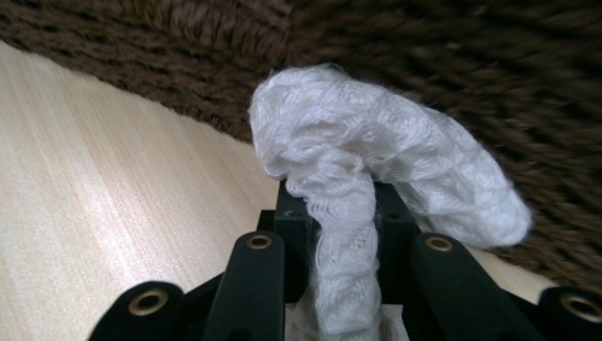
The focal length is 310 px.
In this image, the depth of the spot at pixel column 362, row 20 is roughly 6.5 centimetres.
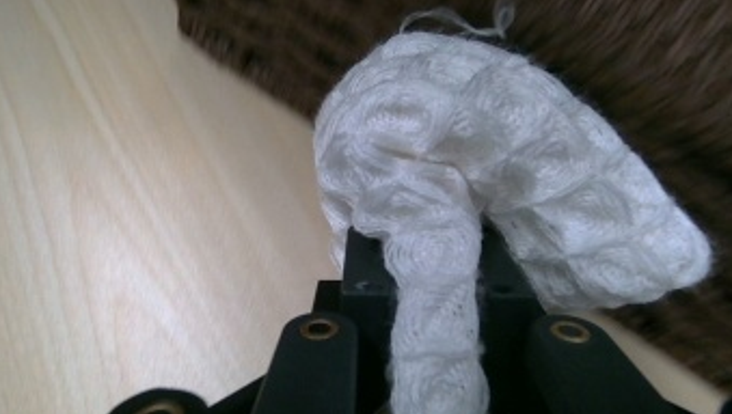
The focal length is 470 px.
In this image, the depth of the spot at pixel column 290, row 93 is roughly 14.7 centimetres.
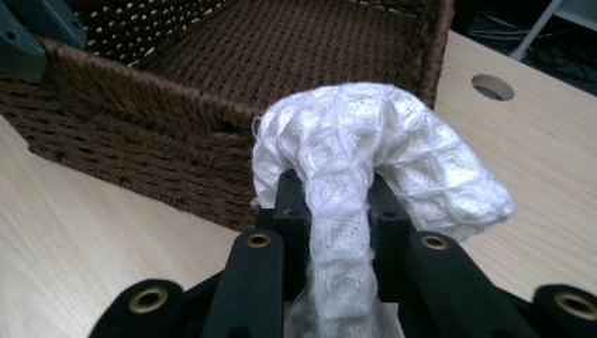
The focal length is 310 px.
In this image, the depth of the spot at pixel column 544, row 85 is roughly 37.2 centimetres.
